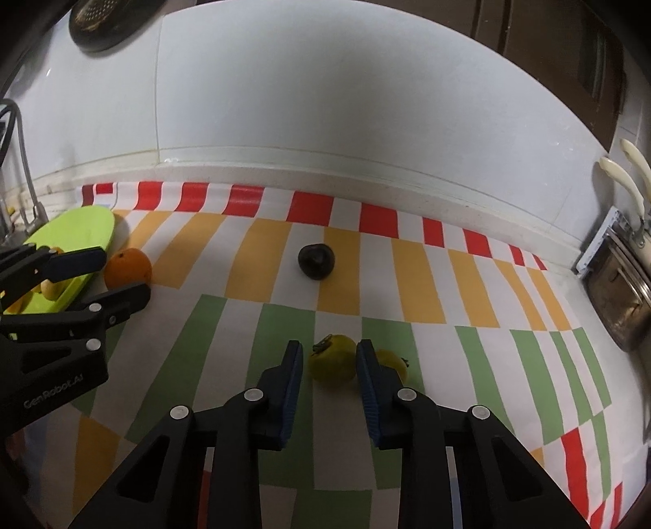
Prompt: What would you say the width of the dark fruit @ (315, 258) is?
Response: Approximately 1.1 inches.

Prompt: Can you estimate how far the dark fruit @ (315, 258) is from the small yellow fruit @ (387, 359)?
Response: Approximately 3.6 inches.

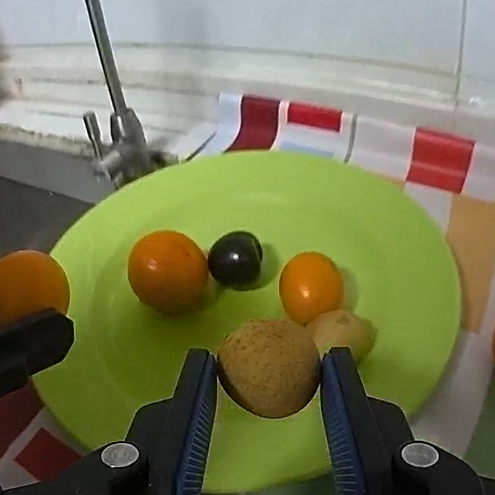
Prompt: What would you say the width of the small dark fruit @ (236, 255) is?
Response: Approximately 1.1 inches.

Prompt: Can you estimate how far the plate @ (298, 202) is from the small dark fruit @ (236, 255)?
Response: Approximately 2.7 inches.

